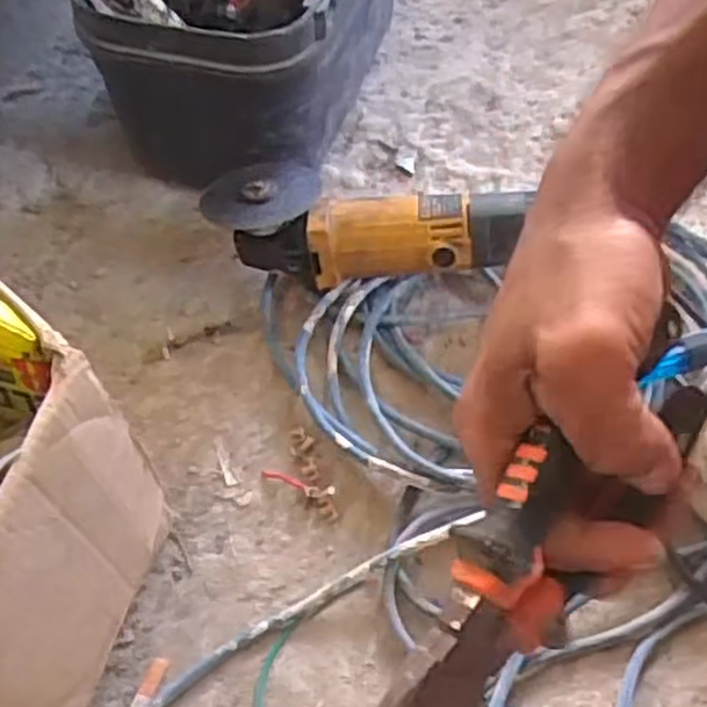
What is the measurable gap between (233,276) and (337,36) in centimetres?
21.5

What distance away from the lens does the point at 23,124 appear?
83.7 centimetres

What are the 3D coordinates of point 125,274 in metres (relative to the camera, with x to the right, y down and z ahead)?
(-0.197, -0.066, 0.740)

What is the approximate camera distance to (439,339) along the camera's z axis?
0.690 meters

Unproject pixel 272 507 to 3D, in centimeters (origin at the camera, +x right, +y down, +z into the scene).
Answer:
(-5.9, 11.4, 60.8)

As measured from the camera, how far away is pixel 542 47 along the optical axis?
2.934 feet

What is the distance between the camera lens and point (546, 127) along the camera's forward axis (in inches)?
32.72

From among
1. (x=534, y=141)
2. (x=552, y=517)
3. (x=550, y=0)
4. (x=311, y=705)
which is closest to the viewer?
(x=552, y=517)

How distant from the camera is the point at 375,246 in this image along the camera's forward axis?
2.181 ft

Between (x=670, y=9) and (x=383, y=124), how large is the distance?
0.562 metres

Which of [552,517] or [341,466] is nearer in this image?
[552,517]

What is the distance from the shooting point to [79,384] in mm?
426

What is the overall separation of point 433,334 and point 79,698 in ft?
1.234

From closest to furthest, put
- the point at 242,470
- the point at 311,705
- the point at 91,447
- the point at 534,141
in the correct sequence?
1. the point at 91,447
2. the point at 311,705
3. the point at 242,470
4. the point at 534,141

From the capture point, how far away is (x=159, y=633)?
55.9cm

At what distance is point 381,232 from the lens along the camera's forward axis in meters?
0.666

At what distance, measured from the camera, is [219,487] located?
61.8 cm

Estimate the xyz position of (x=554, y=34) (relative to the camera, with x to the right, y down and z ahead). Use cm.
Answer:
(20.9, -32.9, 90.4)

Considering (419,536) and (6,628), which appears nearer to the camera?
(6,628)

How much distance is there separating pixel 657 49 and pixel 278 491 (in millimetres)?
414

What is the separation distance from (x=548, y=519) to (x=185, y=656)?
369 mm

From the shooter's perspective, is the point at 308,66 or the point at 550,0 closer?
the point at 308,66

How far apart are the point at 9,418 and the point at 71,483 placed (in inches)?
3.39
